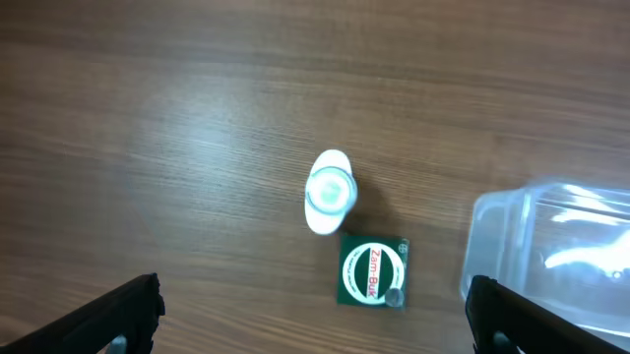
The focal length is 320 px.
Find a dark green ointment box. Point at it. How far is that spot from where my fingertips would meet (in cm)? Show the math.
Where the fingertips would meet: pixel (313, 290), depth ≈ 9.5 cm
Dark green ointment box: pixel (372, 257), depth ≈ 29.0 cm
Ahead = object depth - fingertip depth = 29.0 - 9.5 = 19.5 cm
Right of the fingertips ≈ 5.2 cm
Down from the fingertips ≈ 3.8 cm
Total distance = sqrt(ahead^2 + right^2 + down^2) = sqrt(19.5^2 + 5.2^2 + 3.8^2) = 20.5 cm
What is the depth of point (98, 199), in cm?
32.8
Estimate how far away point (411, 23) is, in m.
0.329
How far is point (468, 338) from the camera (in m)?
0.309
